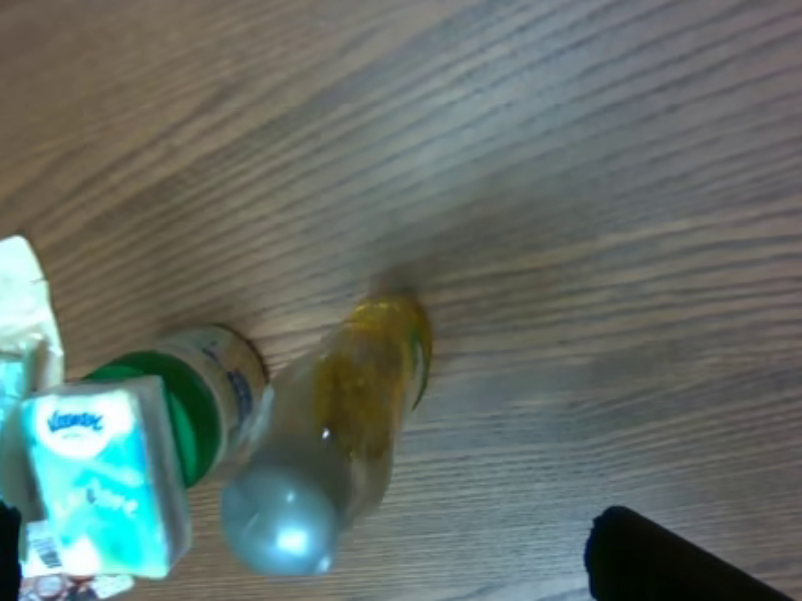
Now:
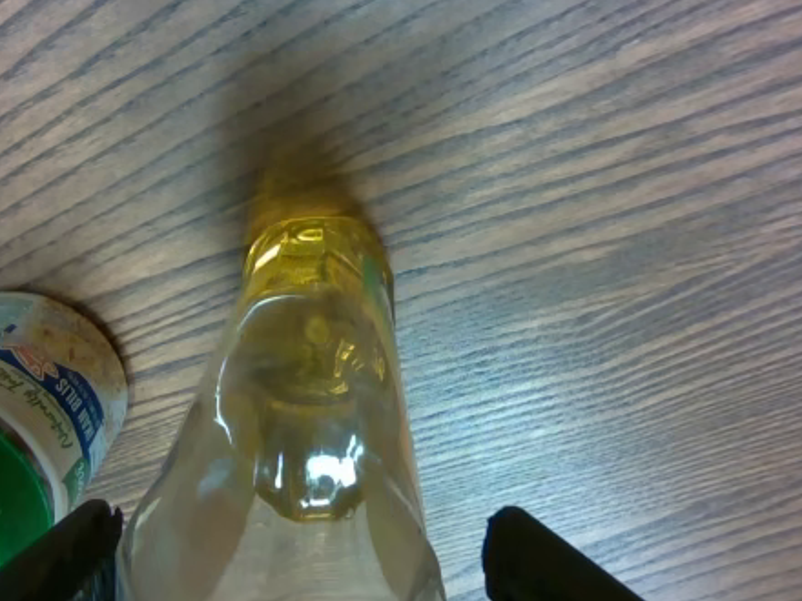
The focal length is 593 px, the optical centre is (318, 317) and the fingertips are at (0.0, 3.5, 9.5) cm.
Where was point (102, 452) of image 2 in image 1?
[247, 426]
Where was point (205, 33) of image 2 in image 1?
[356, 198]
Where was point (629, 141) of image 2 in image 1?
[604, 290]
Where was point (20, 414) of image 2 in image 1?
[217, 385]
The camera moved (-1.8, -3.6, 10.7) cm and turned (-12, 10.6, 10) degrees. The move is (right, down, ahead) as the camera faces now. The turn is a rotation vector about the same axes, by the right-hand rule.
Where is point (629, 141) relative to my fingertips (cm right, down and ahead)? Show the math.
In image 1: (604, 290)
Lens distortion: small
Corrected for the turn = (604, 290) rotated by (12, -10.6, -10) degrees = (468, 130)
Shift in x = 468 - 629 = -161 px
Pixels from centre = 468 - 318 = 150 px
Depth = (focal length · move right - pixels from centre · move ahead) / shift = (593 · (-1.8) - 150 · 10.7) / (-161) = (-1067.4 - 1605) / (-161) = -2672.4 / (-161) = 16.6 cm
Right of the camera = (x - centre x) · depth / focal length = (629 - 318) · 16.6 / 593 = 8.7 cm
Down from the camera = (y - centre y) · depth / focal length = (141 - 317) · 16.6 / 593 = -4.9 cm
Offset = (right, down, depth) - fingertips = (8.7, -4.9, 16.6) - (0.0, 3.5, 9.5) = (8.7, -8.4, 7.1) cm
Between the fingers? no
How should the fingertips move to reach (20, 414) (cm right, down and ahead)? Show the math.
In image 1: (217, 385)
Lens distortion: small
Corrected for the turn = (217, 385) rotated by (12, -10.6, -10) degrees = (103, 288)
Shift in y = 288 - 414 = -126 px
Pixels from centre = 288 - 317 = -29 px
Depth = (focal length · move down - pixels from centre · move ahead) / shift = (593 · (-3.6) - (-29) · 10.7) / (-126) = (-2134.8 - (-310.3)) / (-126) = -1824.5 / (-126) = 14.5 cm
Right of the camera = (x - centre x) · depth / focal length = (20 - 318) · 14.5 / 593 = -7.3 cm
Down from the camera = (y - centre y) · depth / focal length = (414 - 317) · 14.5 / 593 = 2.4 cm
Offset = (right, down, depth) - fingertips = (-7.3, 2.4, 14.5) - (0.0, 3.5, 9.5) = (-7.3, -1.1, 5.0) cm
Between the fingers? no
